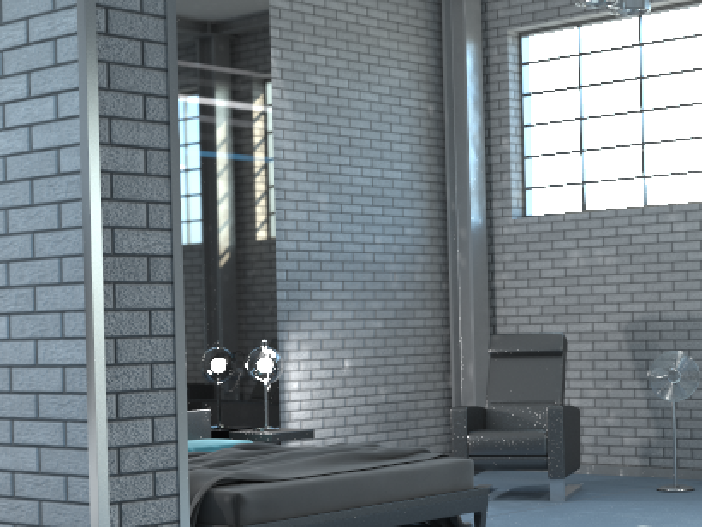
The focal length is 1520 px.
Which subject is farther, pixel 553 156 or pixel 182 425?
pixel 553 156

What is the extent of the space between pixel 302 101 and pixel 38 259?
7078 mm

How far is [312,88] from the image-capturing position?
11.1m

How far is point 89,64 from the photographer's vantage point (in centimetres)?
395

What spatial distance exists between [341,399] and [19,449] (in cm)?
714

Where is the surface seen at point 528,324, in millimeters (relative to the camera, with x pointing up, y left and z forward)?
(-481, -1398, 11925)

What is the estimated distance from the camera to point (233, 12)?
34.1 feet

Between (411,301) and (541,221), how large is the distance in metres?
1.19

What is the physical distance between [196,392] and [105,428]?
6.06 m

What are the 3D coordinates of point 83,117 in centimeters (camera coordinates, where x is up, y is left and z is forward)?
(38, 69, 395)

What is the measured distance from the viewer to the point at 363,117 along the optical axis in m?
11.5

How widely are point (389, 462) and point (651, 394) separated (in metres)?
3.62

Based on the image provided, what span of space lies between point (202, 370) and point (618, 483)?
3122 millimetres

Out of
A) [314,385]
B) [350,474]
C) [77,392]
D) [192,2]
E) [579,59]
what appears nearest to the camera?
[77,392]

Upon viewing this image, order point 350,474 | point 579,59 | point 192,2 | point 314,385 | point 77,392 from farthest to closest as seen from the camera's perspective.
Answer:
point 579,59
point 314,385
point 192,2
point 350,474
point 77,392

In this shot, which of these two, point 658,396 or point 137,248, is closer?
point 137,248

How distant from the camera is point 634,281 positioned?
11272 mm

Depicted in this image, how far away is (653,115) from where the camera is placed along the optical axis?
37.5 feet

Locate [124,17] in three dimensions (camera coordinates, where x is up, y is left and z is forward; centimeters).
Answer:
(65, 60, 405)

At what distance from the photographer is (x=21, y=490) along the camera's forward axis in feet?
13.5

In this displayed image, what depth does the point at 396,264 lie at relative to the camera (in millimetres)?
11745

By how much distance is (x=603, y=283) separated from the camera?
11457 mm

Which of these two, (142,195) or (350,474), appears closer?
(142,195)
